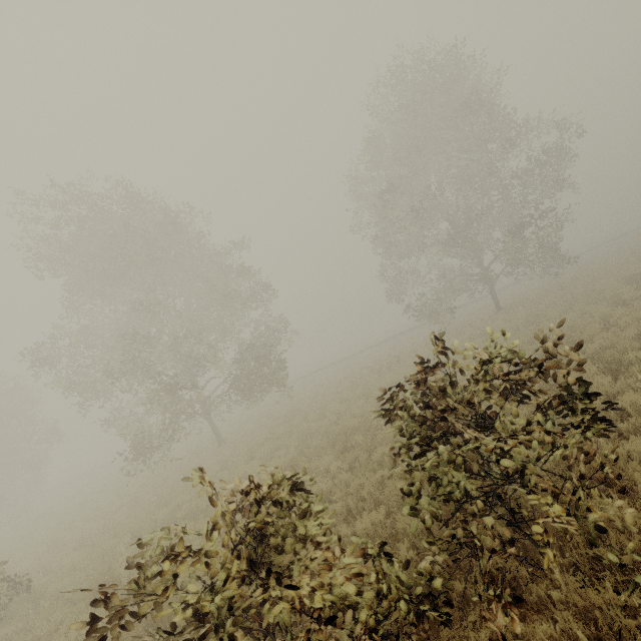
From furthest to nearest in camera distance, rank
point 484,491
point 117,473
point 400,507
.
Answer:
point 117,473
point 400,507
point 484,491

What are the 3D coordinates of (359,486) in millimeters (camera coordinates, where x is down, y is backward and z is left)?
(3824, -7395, -890)

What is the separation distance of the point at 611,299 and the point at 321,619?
17.4 meters

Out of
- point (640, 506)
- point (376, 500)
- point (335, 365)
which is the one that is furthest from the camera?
point (335, 365)

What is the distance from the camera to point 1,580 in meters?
8.90

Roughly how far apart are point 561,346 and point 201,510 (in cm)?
1361

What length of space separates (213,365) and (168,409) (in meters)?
3.74

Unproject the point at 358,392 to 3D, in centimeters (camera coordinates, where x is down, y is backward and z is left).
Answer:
(412, -1844, -216)

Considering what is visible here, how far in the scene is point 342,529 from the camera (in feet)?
20.2

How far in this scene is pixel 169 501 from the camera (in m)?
13.0

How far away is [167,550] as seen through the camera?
3.19m

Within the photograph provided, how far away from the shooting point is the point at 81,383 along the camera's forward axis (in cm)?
1981

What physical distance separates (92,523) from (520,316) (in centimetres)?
2441

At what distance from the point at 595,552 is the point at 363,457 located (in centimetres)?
519

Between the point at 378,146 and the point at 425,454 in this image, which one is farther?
the point at 378,146

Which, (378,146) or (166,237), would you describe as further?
(378,146)

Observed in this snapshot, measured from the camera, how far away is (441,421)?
3.89 m

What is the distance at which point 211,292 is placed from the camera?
2181cm

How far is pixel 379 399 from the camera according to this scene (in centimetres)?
434

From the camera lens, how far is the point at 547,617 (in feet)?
11.9

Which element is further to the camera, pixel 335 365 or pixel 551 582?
pixel 335 365

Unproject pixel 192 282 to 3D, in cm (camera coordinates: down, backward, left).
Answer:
(-256, -2188, 872)

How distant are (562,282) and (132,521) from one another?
97.0ft
